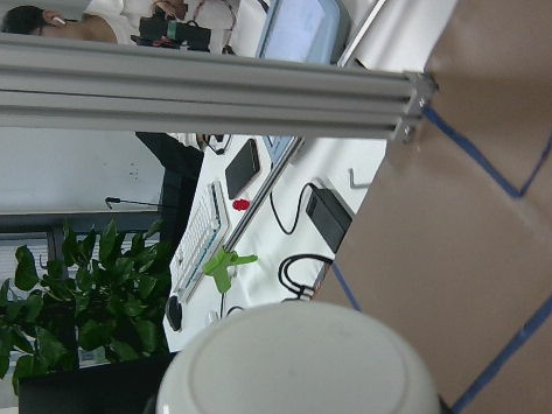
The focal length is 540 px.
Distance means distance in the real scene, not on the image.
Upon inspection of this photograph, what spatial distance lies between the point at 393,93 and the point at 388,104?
0.011m

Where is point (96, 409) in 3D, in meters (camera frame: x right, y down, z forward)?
(-0.351, 0.397, 1.035)

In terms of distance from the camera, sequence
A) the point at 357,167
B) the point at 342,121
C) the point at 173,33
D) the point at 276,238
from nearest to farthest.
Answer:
the point at 342,121
the point at 357,167
the point at 276,238
the point at 173,33

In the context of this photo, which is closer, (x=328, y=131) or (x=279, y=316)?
(x=279, y=316)

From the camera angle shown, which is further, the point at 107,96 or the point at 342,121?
the point at 342,121

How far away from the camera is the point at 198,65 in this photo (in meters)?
0.428

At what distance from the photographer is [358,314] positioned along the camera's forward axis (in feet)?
0.425

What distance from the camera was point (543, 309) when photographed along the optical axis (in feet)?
1.421

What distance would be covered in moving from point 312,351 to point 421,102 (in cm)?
45.1

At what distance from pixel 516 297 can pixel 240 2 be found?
2.930 ft

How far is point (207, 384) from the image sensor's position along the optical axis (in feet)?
0.356

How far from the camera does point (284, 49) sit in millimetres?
913

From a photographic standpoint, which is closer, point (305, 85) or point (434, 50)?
point (305, 85)

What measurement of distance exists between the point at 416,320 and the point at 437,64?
10.06 inches

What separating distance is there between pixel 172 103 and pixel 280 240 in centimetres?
59.3

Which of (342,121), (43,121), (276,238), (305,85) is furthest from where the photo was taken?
(276,238)

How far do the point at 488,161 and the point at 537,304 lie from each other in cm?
12.7

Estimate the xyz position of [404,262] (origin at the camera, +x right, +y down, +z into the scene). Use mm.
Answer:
(136, 60, 581)

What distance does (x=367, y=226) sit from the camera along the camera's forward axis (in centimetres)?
63.6

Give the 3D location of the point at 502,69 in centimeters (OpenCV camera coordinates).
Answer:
(18.8, -11.5, 46.4)

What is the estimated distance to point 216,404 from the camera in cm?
10.4

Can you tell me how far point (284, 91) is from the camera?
0.467m

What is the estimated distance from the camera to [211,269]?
1.034m
